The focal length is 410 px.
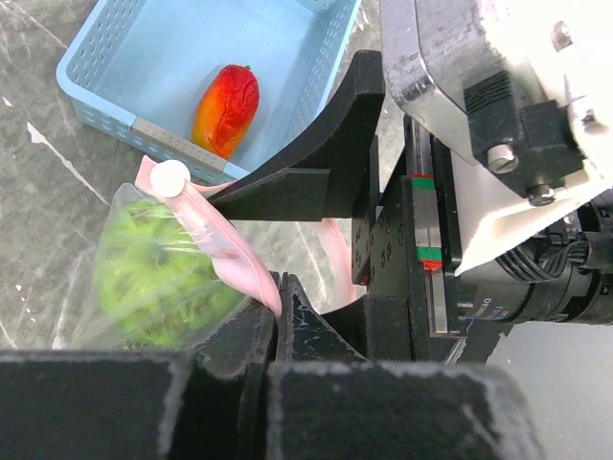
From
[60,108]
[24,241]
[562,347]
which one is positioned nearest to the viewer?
[24,241]

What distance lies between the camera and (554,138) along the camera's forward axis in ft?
0.25

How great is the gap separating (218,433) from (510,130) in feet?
0.23

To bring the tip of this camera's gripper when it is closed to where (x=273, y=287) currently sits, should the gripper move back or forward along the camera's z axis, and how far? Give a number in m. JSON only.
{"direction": "back", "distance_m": 0.025}

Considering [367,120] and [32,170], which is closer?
[367,120]

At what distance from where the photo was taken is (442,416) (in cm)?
3.1

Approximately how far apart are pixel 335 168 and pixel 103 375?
153 mm

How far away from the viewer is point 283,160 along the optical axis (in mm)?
183

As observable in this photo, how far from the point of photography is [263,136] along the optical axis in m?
0.46

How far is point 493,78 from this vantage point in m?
0.07

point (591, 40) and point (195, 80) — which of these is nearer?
point (591, 40)

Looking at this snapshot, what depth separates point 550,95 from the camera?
7.4 centimetres

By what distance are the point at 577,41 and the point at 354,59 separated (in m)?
0.09

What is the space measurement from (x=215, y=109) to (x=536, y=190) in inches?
13.99

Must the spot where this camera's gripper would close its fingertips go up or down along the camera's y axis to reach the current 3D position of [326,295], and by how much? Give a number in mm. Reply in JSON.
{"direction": "down", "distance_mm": 55}

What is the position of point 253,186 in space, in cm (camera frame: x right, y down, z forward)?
(-2.5, -2.0, 19.3)

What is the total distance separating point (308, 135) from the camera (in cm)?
17.4

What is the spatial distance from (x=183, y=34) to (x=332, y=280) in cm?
31.5

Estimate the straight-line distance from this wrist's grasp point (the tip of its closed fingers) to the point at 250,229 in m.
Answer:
0.30

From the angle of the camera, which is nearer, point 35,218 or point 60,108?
point 35,218

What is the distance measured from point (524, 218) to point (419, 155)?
1.67 inches

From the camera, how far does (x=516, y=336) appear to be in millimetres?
574

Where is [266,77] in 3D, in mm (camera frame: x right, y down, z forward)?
(-46, -177, 479)

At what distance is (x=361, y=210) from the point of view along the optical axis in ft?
0.62

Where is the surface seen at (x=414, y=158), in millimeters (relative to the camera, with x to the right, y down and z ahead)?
(36, -24, 138)

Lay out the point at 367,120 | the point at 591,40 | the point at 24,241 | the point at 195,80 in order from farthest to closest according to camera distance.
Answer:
the point at 195,80
the point at 24,241
the point at 367,120
the point at 591,40

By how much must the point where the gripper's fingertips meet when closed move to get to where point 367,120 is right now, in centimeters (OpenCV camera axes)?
(3.0, -5.9, 0.3)
